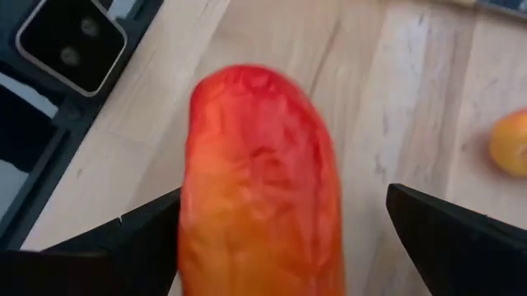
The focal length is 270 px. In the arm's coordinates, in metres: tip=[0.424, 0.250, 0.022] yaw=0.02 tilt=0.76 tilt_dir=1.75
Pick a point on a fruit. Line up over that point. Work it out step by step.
Fruit: at (263, 189)
Where the gripper would land: (290, 194)
Gap right in the image ≈ -0.006 m
Gap up in the image ≈ -0.006 m
Image right, in the arm's axes = (cos(yaw), sin(yaw)) = (cos(0.02), sin(0.02)) = (1.000, 0.020)
Image up, in the arm's axes = (-sin(yaw), cos(yaw)) = (-0.020, 1.000)
Move = gap right * image right + gap up * image up = -0.006 * (1.000, 0.020) + (-0.006) * (-0.020, 1.000) = (-0.006, -0.006) m
Target = tip + move = (0.424, 0.250) + (-0.006, -0.006) = (0.418, 0.244) m
Distance to move = sqrt((-0.006)^2 + (-0.006)^2) = 0.008 m
Lined up before moving (within 0.02 m)? 0.008 < 0.02, so yes
